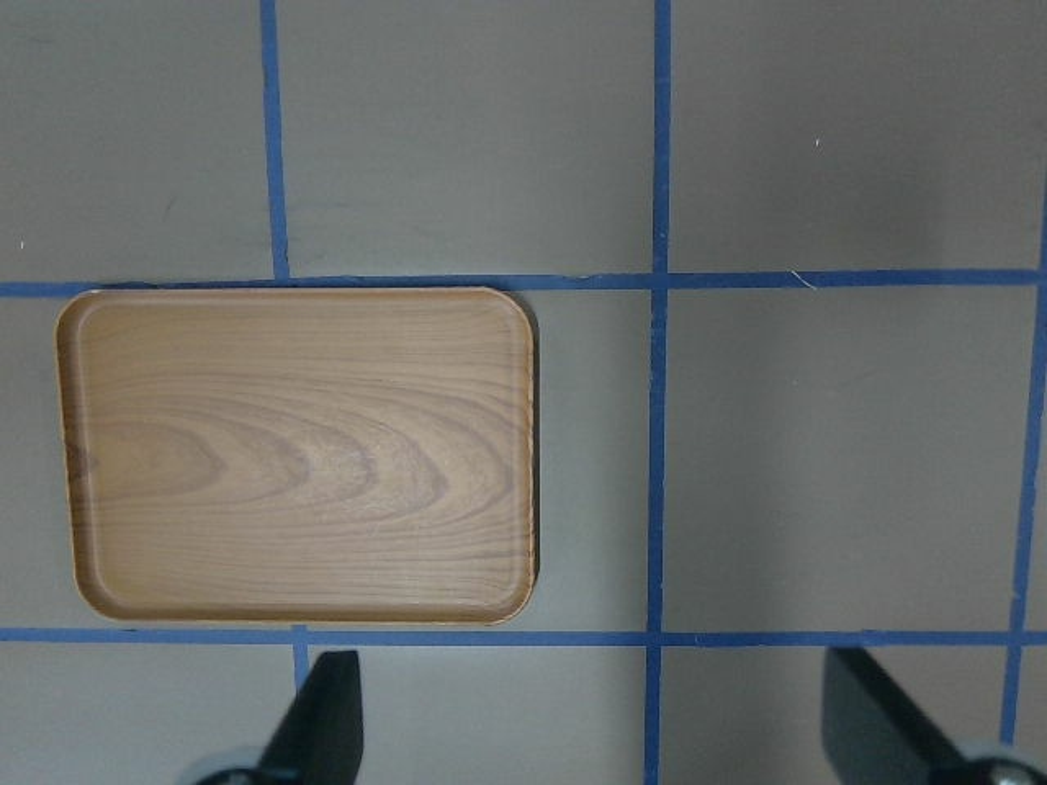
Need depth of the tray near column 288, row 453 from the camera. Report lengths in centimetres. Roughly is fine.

around 51 cm

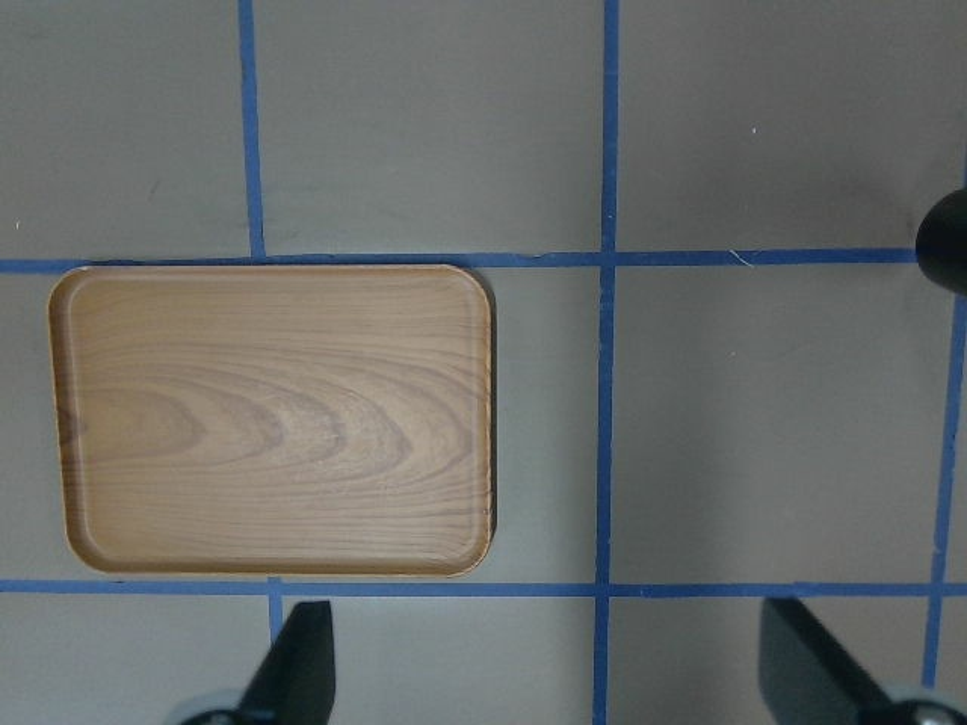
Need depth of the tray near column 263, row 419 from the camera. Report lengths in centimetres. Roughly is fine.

around 50 cm

